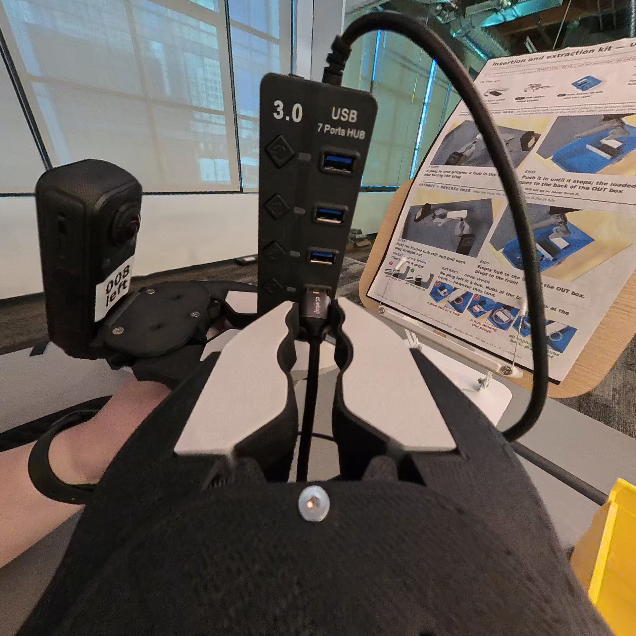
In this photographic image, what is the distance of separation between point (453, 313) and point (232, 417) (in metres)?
0.385

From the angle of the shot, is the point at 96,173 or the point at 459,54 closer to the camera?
the point at 96,173

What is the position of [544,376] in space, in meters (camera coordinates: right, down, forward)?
(0.091, 0.024, 0.107)

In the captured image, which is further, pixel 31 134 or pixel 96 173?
pixel 31 134

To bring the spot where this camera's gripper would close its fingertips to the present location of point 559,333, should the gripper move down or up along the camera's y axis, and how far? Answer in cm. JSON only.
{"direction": "down", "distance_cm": 2.5}

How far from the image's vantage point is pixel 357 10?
2625mm

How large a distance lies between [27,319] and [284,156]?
268.7cm

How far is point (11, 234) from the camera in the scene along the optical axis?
74.72 inches

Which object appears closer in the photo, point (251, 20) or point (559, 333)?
point (559, 333)

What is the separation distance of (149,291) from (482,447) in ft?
0.679

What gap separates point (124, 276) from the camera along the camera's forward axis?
0.166 metres

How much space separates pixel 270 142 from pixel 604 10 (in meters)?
6.420

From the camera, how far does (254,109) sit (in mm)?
2748

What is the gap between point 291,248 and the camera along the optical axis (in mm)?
134

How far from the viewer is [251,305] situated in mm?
195

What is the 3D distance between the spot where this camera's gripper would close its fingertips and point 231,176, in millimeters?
3220

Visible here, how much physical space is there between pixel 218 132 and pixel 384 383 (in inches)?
128.69

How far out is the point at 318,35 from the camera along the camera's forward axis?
2720 mm

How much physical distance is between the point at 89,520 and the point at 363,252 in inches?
161.12

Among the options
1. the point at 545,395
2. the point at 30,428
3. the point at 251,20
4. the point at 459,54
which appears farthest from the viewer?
the point at 459,54

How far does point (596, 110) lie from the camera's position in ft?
1.049

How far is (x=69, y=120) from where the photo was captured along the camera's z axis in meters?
1.923

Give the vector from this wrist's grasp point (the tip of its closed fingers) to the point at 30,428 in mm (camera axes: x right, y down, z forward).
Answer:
(-383, 155, 212)

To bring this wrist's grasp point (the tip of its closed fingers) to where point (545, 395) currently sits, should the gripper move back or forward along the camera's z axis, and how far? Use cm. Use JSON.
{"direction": "back", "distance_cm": 3.4}

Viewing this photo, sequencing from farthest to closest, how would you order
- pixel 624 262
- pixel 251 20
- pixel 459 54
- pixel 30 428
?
pixel 459 54
pixel 251 20
pixel 30 428
pixel 624 262

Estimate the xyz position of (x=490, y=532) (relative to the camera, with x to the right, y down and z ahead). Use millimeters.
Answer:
(30, 37, 47)

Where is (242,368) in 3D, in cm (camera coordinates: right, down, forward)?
(-2.5, 1.6, 8.7)
